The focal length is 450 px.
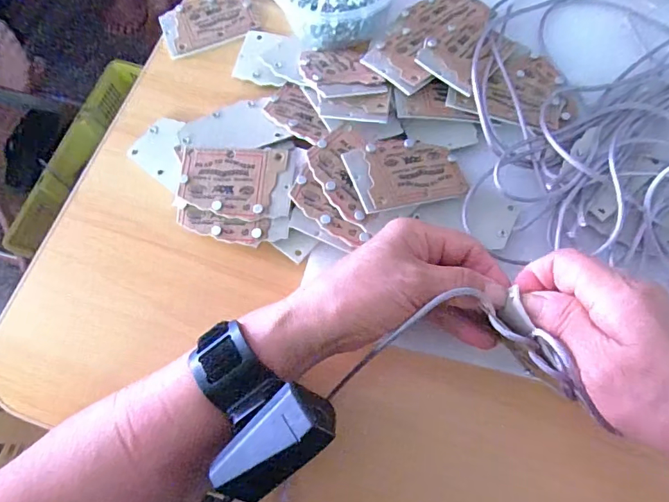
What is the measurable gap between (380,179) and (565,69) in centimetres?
19.4

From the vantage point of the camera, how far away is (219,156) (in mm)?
341

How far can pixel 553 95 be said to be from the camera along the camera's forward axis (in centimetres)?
36.4

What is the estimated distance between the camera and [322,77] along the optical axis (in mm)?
348

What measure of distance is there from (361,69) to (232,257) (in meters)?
0.178

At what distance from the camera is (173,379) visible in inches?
9.85

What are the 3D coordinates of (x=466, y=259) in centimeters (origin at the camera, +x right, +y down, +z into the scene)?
(7.8, 0.6, 27.1)

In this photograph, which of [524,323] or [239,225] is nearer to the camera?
[524,323]

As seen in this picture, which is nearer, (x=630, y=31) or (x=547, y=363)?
(x=547, y=363)

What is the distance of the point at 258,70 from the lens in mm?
395

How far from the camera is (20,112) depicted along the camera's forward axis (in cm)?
113.9

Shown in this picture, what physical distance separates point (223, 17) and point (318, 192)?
0.216 m

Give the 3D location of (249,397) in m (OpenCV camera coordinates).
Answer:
(-0.047, 0.081, 0.243)

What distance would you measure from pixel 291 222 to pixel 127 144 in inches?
6.36

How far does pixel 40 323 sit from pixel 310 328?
219 mm

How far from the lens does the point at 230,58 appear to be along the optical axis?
1.351 feet

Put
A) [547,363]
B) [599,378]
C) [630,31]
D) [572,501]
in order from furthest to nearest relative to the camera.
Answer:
1. [630,31]
2. [572,501]
3. [547,363]
4. [599,378]

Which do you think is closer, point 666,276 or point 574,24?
point 666,276

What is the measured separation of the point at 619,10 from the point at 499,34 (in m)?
0.112

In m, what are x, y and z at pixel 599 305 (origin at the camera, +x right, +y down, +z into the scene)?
(0.128, 0.027, 0.220)

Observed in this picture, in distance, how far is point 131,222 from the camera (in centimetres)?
34.9

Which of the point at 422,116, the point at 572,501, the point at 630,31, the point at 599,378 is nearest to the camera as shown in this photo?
the point at 599,378

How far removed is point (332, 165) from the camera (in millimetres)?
331
